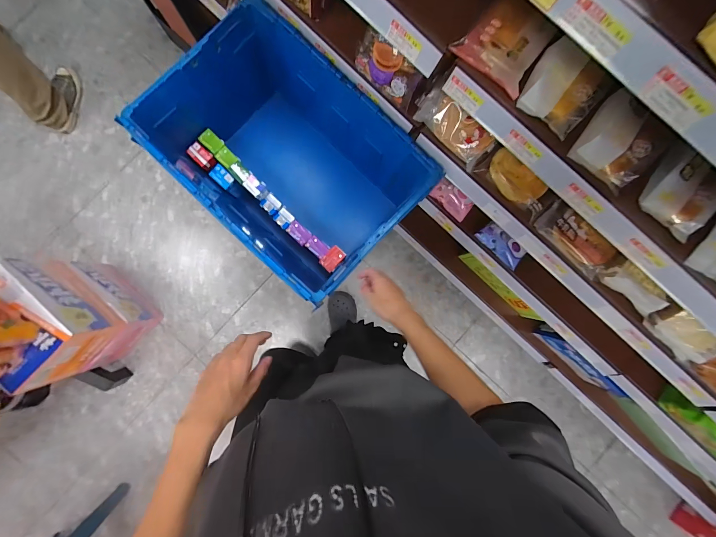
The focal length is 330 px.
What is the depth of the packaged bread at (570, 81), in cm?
44.8
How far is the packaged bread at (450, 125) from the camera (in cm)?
66.7
